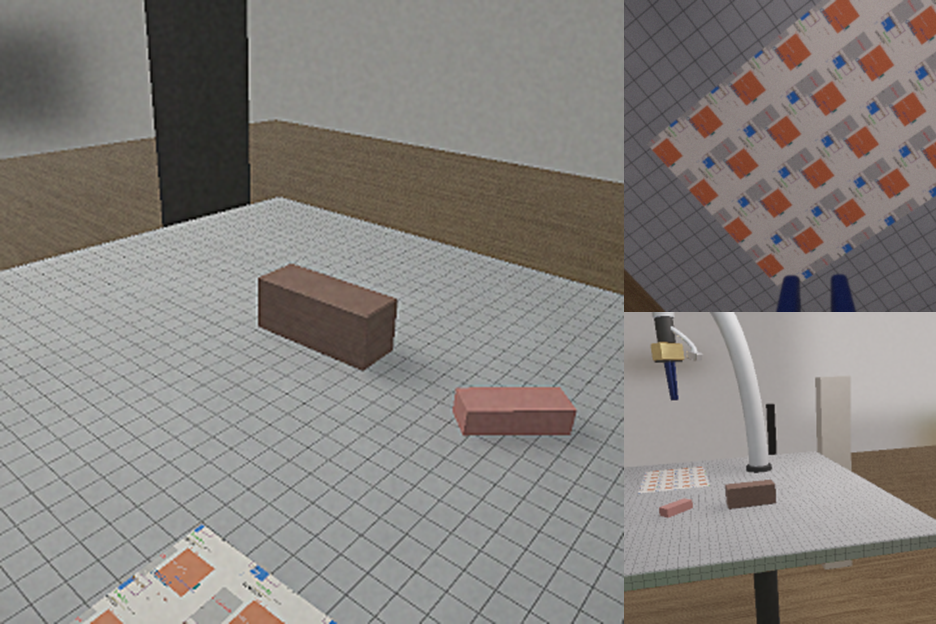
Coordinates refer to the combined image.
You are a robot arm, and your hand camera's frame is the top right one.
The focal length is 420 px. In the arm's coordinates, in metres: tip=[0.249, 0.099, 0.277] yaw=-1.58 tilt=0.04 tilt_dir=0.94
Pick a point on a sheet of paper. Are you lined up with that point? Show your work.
Sheet of paper: pixel (843, 129)
Spot straight below the gripper: (819, 118)
Offset right in the image: about 0.021 m
Offset up in the image: about -0.011 m
Image right, in the arm's axes = (cos(yaw), sin(yaw)) = (cos(-1.58), sin(-1.58)) = (-0.009, -1.000)
Image up, in the arm's axes = (-sin(yaw), cos(yaw)) = (1.000, -0.009)
Move = offset right * image right + offset up * image up = 0.021 * (-0.009, -1.000) + (-0.011) * (1.000, -0.009) = (-0.011, -0.021) m
Goal = tip + move = (0.249, 0.099) + (-0.011, -0.021) = (0.238, 0.078) m
Length of the move = sqrt((-0.011)^2 + (-0.021)^2) = 0.024 m
Lined up (within 0.02 m)? 0.024 >= 0.02, so no
